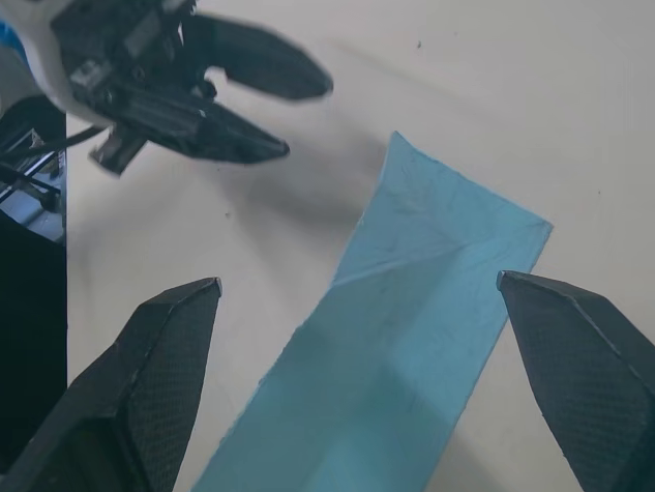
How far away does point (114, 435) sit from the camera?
0.185 ft

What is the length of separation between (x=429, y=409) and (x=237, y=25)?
0.593 feet

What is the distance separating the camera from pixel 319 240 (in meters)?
0.20

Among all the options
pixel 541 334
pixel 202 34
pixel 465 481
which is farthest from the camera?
pixel 202 34

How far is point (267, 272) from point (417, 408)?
0.10 meters

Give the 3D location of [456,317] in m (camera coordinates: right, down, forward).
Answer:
(0.049, 0.027, 0.153)

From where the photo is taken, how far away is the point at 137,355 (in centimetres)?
6.4

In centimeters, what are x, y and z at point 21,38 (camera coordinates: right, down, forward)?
(-11.3, -7.7, 14.7)

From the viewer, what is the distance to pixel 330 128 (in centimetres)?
23.5

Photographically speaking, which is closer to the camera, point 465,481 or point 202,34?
point 465,481

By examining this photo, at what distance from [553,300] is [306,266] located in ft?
0.42

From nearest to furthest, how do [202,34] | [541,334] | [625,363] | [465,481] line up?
[625,363] → [541,334] → [465,481] → [202,34]

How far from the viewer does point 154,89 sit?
0.15m

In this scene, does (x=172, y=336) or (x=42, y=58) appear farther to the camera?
(x=42, y=58)

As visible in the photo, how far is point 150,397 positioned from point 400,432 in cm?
10.4

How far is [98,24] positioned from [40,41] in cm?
2.2

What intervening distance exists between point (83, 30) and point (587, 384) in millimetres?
187

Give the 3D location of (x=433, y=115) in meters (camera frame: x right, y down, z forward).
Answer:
(0.054, -0.067, 0.207)

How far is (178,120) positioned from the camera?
152 millimetres

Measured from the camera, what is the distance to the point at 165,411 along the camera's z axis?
68mm

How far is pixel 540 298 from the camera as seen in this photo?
0.274ft

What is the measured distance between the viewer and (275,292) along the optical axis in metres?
0.20

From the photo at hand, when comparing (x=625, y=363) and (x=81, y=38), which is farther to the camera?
(x=81, y=38)
